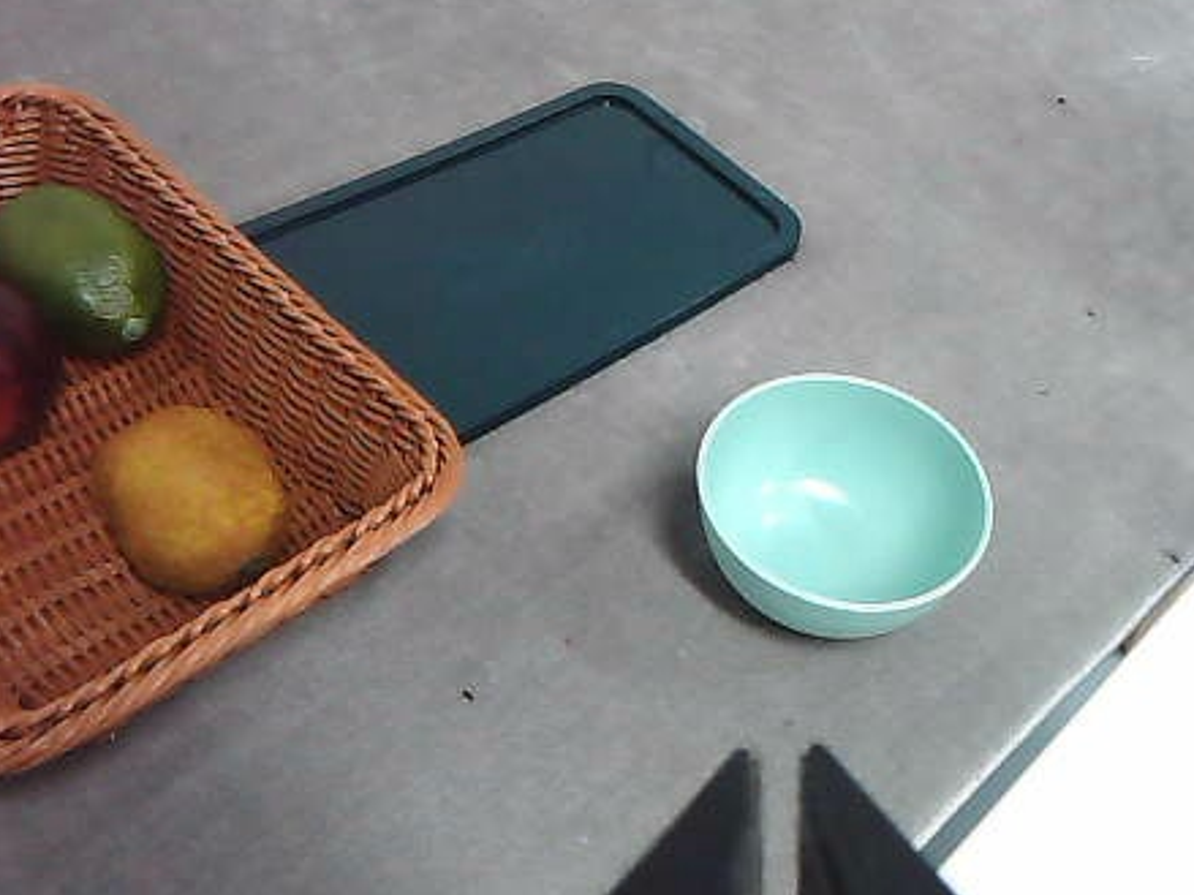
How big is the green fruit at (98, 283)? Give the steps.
Actual size ≈ 7.3 cm
Edges: (14, 199), (148, 333)
Size in the image = sqrt((148 - 14)^2 + (333 - 199)^2) = 190 px
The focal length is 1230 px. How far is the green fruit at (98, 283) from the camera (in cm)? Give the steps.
Distance from the camera = focal length * actual size / size in the image = 1230 * 7.3 / 190 = 47.3 cm
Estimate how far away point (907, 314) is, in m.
0.639
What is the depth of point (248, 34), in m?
0.682
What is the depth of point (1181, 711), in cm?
51.8
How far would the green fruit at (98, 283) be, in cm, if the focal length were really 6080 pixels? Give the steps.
Distance from the camera = focal length * actual size / size in the image = 6080 * 7.3 / 190 = 233.6 cm
